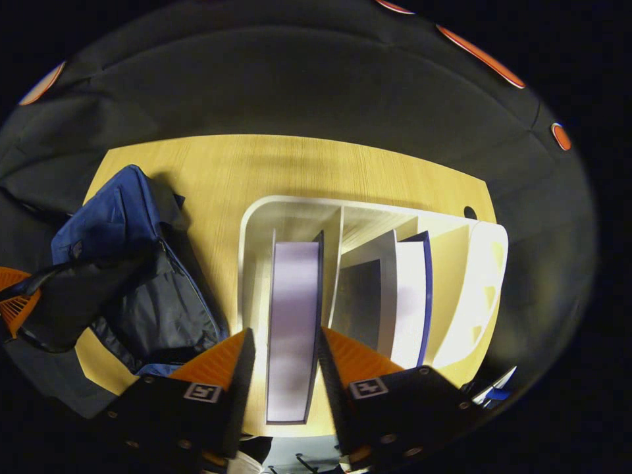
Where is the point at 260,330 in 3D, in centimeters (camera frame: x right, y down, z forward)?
(-8.3, 17.1, 29.7)

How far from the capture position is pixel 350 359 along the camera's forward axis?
0.090 meters

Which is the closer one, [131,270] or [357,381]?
[357,381]

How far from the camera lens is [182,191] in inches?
12.99

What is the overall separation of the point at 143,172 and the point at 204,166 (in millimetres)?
151

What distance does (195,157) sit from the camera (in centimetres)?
34.7

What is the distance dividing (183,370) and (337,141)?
1.611 feet

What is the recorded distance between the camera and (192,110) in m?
0.254

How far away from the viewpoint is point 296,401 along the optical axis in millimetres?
105

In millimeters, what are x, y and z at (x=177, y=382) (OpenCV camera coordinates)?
(-55, 72, 54)

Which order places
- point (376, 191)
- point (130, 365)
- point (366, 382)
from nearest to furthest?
point (366, 382)
point (130, 365)
point (376, 191)

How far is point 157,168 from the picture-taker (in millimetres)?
321

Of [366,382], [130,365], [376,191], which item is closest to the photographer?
[366,382]

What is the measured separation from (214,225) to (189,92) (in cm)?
26.8

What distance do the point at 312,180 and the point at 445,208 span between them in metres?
0.344

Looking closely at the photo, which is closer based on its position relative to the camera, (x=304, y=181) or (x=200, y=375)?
(x=200, y=375)

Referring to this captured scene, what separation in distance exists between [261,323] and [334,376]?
0.256 metres

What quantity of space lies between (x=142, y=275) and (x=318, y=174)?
376 millimetres

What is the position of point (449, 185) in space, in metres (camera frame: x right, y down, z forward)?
(0.377, -0.158, 0.477)

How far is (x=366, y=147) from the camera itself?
43.8cm

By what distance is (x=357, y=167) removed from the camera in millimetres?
421

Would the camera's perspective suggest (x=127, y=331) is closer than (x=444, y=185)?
Yes

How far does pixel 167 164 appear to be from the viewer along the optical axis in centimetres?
32.8
